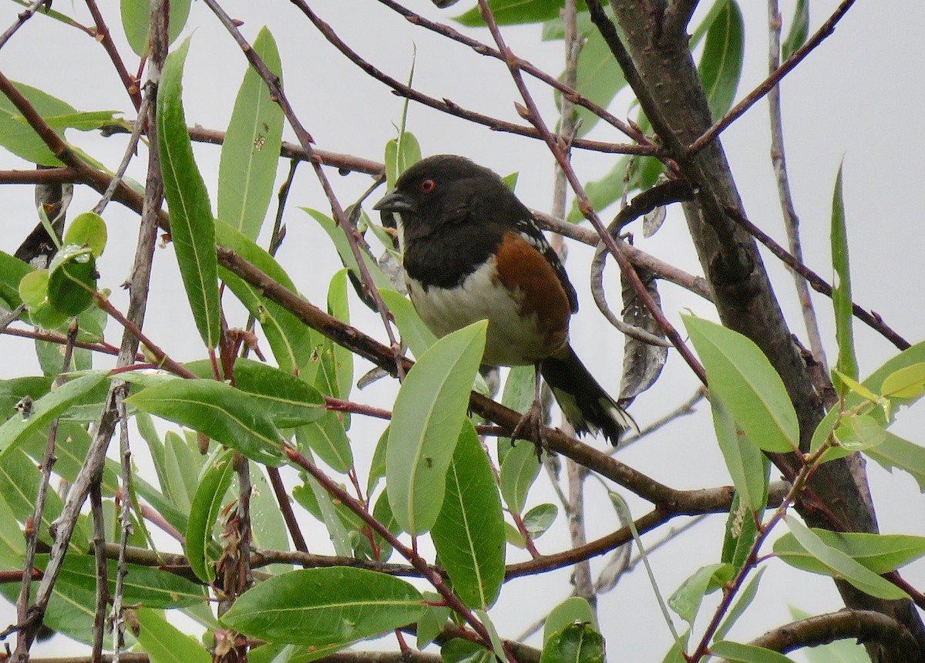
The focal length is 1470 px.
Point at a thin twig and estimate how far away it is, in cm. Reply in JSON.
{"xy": [815, 281], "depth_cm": 62.3}
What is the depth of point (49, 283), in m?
0.484
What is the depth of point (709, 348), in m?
0.490
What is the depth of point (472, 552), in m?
0.514
